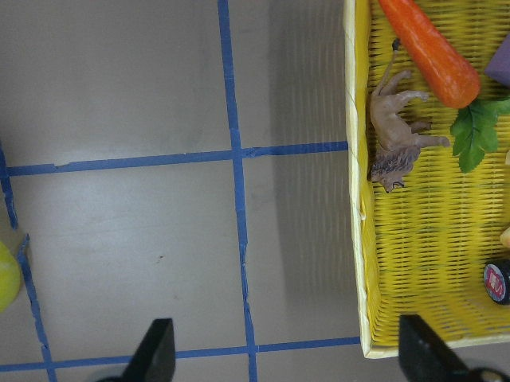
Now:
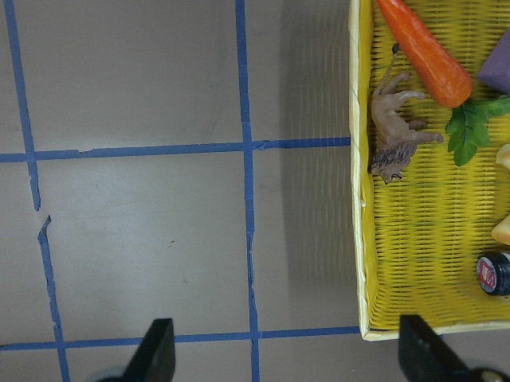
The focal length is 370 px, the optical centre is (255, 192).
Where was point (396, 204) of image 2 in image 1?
[398, 211]
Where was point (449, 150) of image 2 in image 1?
[455, 154]
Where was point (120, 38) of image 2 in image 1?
[92, 41]
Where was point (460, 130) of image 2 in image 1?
[466, 131]
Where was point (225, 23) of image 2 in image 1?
[207, 20]
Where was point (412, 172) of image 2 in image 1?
[415, 176]
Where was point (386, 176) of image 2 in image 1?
[387, 184]
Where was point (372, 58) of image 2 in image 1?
[370, 54]
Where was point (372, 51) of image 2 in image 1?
[370, 46]
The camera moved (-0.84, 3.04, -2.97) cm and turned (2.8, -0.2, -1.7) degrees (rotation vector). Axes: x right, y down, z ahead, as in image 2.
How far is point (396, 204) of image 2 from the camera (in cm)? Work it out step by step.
In image 1: (398, 211)
Lens distortion: small
Without the rotation = (398, 211) rotated by (-2.8, 0.2, 1.7) degrees = (399, 234)
Shift in y = 234 − 204 = 30 px
Pixels from centre = 234 − 192 = 42 px
Depth = (focal length × move down − pixels from centre × move ahead) ÷ shift = (370 × 3.04 − 42 × (-2.97)) ÷ 30 = (1124.8 − (-124.74)) ÷ 30 = 1249.54 ÷ 30 = 41.7 cm
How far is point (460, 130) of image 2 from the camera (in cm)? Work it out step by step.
In image 1: (466, 131)
Lens distortion: small
Without the rotation = (466, 131) rotated by (-2.8, 0.2, 1.7) degrees = (468, 156)
Shift in y = 156 − 130 = 26 px
Pixels from centre = 156 − 192 = -36 px
Depth = (focal length × move down − pixels from centre × move ahead) ÷ shift = (370 × 3.04 − (-36) × (-2.97)) ÷ 26 = (1124.8 − 106.92) ÷ 26 = 1017.88 ÷ 26 = 39.1 cm
